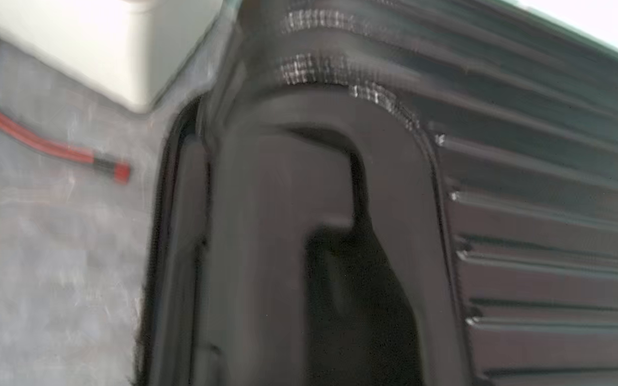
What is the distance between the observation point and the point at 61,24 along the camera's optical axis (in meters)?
0.235

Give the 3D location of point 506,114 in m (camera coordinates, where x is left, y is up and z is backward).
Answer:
(-0.086, 0.032, -0.162)

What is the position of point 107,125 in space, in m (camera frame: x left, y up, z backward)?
(0.183, 0.057, -0.296)

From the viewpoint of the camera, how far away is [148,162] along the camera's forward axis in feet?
0.979

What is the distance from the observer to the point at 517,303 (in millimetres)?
125

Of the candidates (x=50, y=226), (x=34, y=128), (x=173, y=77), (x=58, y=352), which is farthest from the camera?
(x=173, y=77)

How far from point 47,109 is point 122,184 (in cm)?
8.8

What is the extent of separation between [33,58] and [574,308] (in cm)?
41.1

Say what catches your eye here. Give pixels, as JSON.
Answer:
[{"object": "handle", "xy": [314, 190]}]

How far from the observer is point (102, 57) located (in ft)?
0.818

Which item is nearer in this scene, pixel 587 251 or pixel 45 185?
pixel 587 251

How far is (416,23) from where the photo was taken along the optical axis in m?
0.161

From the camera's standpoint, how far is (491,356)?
112 mm

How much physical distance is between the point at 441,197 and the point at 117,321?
247 millimetres

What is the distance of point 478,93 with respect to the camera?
0.525 feet

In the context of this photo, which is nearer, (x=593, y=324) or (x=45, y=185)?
(x=593, y=324)

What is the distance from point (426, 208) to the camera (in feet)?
0.374

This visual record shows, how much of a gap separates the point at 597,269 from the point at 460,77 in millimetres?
94
